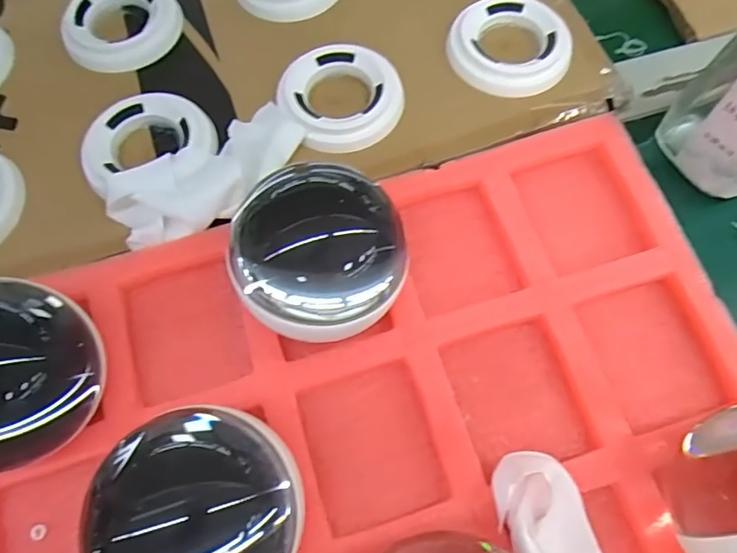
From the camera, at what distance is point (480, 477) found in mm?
228

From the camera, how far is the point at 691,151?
291 mm

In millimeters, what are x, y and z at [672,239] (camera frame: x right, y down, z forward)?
(152, -18, 266)

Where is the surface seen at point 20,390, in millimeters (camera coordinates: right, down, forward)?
(-136, 45, 206)

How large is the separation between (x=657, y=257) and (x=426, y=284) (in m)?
0.115

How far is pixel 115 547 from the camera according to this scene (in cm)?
17.1

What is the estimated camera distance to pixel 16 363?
0.679 ft

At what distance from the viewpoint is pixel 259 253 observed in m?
0.214

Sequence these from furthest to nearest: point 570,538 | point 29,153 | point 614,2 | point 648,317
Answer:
point 614,2
point 29,153
point 648,317
point 570,538

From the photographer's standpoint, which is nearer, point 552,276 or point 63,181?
point 552,276

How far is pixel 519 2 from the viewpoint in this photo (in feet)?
1.068

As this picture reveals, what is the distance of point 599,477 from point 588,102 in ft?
0.679

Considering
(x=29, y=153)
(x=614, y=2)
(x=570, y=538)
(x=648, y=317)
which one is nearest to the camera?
(x=570, y=538)

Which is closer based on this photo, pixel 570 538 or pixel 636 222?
pixel 570 538

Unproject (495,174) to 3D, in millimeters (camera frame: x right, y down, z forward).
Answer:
(67, -54, 282)

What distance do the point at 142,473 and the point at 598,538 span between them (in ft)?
0.620

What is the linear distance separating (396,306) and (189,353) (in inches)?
4.08

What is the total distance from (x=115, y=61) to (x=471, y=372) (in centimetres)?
27.6

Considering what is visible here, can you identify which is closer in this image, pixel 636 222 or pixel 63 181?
pixel 636 222

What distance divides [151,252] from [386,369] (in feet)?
0.437

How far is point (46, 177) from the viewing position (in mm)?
308

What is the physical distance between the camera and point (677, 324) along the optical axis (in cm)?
26.2

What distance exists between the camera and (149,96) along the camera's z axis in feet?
0.999
